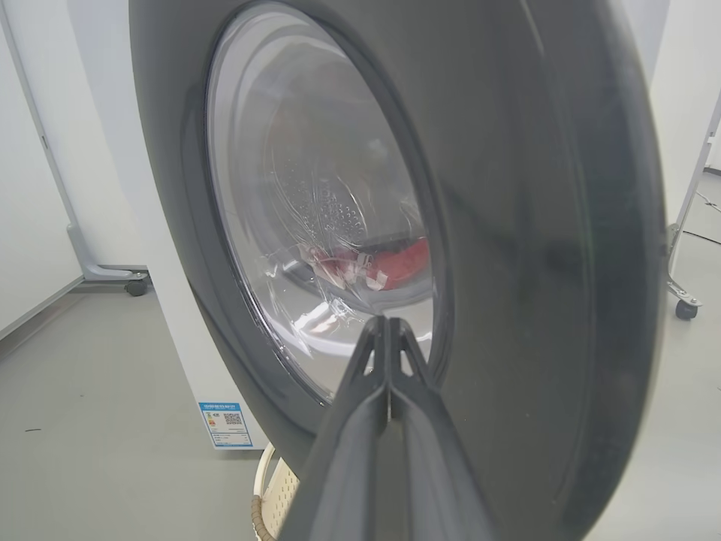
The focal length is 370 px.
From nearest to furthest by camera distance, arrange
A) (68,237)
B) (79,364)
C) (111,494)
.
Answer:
(111,494) → (79,364) → (68,237)

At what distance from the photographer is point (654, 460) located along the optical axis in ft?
2.155

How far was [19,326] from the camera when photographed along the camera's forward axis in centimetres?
83.6

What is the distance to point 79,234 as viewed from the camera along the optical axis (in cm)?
105.0

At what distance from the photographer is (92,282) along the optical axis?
1033 millimetres

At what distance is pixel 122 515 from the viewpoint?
1.667ft

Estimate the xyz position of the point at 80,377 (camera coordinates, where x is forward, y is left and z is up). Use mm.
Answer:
(726, 546, -209)

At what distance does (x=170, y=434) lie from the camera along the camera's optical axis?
0.634m

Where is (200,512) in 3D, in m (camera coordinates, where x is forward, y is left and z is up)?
(0.525, 0.232, -0.351)

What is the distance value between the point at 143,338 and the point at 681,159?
4.622 ft

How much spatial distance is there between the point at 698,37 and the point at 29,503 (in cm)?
154.3

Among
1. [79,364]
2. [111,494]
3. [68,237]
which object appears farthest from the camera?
[68,237]

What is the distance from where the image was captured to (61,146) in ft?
3.100

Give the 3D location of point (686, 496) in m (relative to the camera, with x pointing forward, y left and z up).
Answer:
(0.590, -0.586, -0.407)

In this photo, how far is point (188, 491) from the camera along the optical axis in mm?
548

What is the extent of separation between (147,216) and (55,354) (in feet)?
1.981

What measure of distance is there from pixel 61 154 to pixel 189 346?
0.819 m

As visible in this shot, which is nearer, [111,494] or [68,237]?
[111,494]

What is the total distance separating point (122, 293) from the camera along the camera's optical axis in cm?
100.0

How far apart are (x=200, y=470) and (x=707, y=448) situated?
98.3 cm

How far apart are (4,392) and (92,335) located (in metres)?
0.193
